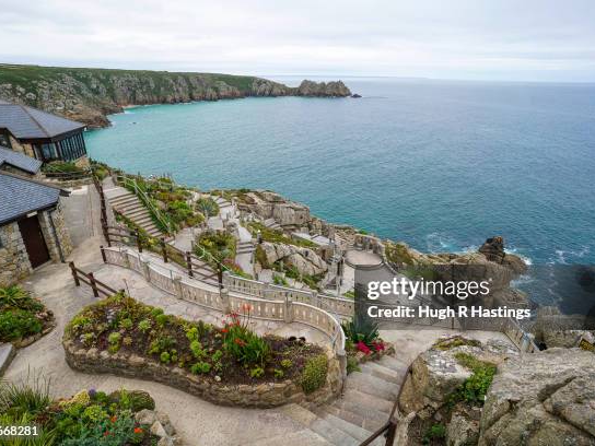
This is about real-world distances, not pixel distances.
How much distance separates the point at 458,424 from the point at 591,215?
61.7m

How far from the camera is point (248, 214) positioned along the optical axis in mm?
38319

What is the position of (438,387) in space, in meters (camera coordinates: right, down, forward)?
(4.23, 4.96, 10.02)

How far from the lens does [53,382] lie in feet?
37.4

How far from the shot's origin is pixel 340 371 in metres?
11.6

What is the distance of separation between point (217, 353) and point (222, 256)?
43.5ft

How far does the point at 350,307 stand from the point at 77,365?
12.1 metres

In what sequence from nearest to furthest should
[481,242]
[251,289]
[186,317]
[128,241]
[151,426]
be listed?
[151,426], [186,317], [251,289], [128,241], [481,242]

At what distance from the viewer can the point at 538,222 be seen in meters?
51.5

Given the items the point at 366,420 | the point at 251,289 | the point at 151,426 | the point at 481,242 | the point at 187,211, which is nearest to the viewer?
the point at 151,426

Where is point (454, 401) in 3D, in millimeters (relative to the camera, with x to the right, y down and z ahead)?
(4656, 5313, 9876)

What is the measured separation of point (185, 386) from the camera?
10.9 metres

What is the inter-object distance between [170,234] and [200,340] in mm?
14927

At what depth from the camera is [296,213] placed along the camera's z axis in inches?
1731

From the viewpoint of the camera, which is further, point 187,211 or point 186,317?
point 187,211

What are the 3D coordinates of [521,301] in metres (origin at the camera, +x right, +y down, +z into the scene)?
(23.40, 8.20, 34.90)

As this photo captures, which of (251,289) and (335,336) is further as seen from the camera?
(251,289)

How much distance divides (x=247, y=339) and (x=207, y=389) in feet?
6.33

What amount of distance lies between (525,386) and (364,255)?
1179 inches

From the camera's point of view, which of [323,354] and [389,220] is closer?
[323,354]

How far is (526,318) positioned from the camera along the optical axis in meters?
29.9

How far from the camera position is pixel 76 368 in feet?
38.8

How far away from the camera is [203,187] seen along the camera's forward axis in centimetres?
6357
